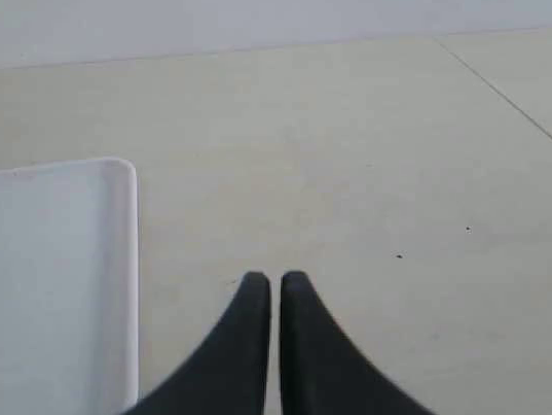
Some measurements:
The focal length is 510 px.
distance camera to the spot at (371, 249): 39 cm.
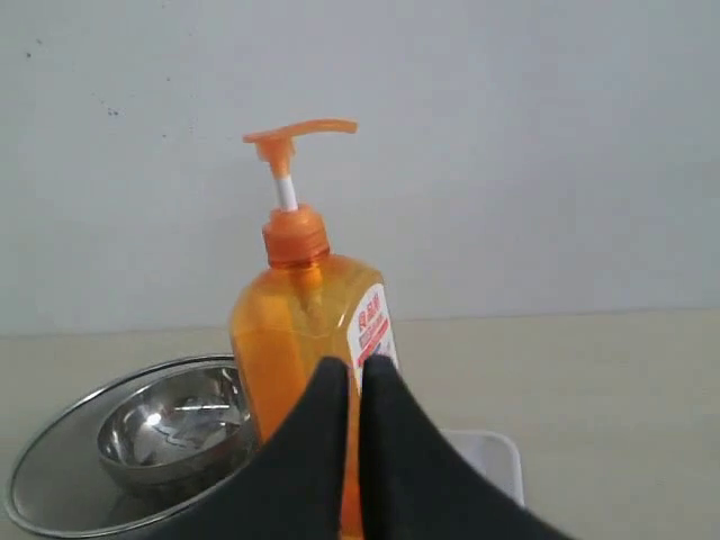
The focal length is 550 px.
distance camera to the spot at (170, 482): 41 cm.
